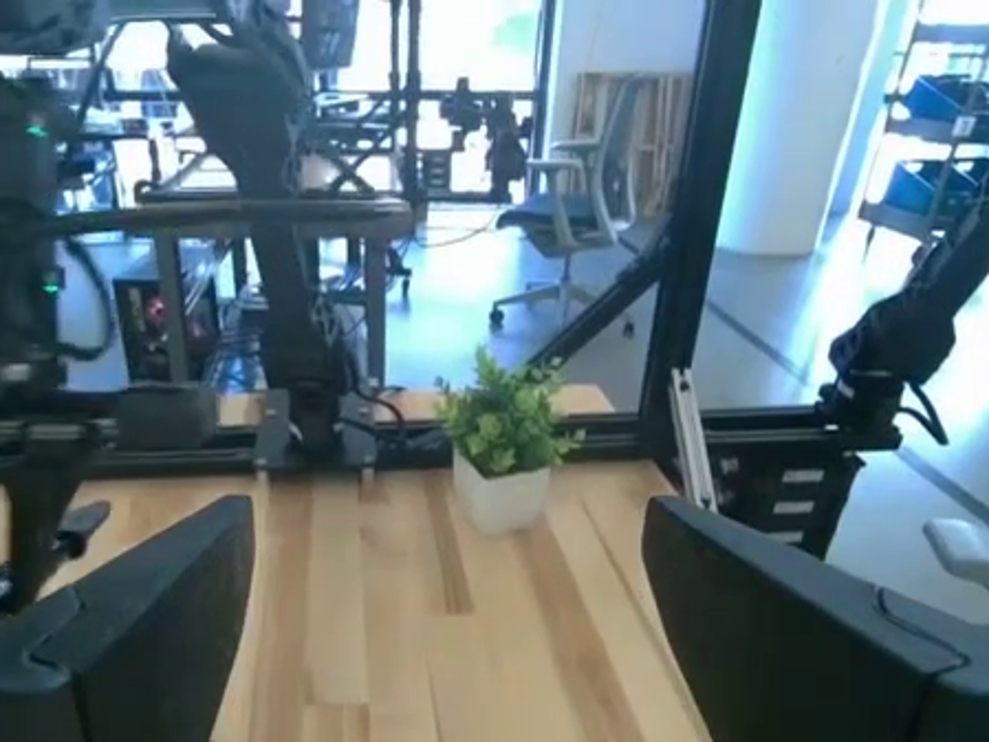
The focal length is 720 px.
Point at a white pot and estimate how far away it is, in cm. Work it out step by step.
Position in the image: (503, 503)
Endpoints: (455, 490), (544, 505)
Span in the image = sqrt((544 - 455)^2 + (505 - 490)^2) = 90 px
True span ≈ 8.1 cm
Distance = focal length * true span / span in the image = 720 * 8.1 / 90 = 64.8 cm
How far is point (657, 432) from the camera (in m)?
0.74
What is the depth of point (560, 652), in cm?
52.2
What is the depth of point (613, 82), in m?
3.82
